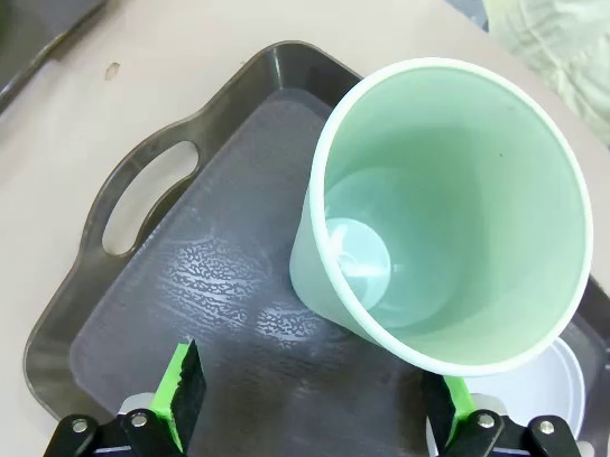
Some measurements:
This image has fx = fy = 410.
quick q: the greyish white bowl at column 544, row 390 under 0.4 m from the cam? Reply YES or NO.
YES

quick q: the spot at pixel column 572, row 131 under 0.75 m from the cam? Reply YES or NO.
YES

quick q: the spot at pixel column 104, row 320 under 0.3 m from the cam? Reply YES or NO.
YES

